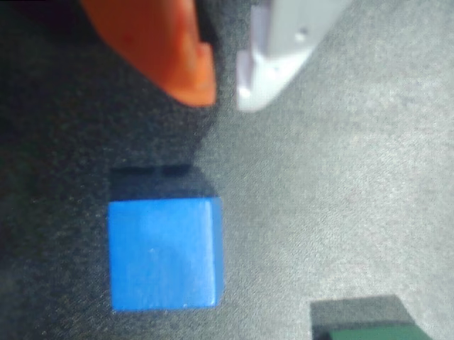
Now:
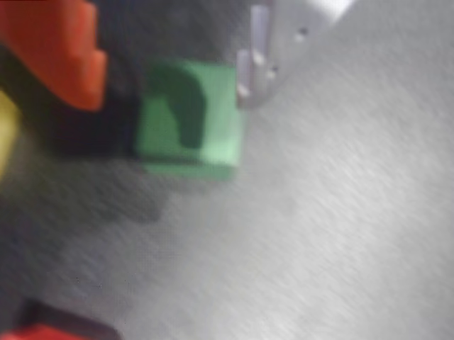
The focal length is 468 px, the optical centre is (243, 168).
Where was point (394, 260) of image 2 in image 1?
out of view
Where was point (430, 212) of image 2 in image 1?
out of view
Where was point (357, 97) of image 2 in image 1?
out of view
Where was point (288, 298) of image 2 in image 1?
out of view
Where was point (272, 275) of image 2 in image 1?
out of view
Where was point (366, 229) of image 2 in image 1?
out of view
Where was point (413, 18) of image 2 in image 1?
out of view
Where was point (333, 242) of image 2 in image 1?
out of view
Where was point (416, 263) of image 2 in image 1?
out of view
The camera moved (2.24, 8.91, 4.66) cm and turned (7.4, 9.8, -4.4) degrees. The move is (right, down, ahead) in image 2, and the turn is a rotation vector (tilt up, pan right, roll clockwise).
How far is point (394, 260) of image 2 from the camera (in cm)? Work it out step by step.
In image 1: out of view, so can't triangulate
Estimated depth ≈ 16.0 cm
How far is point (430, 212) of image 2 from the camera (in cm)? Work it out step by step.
In image 1: out of view, so can't triangulate
Estimated depth ≈ 16.3 cm
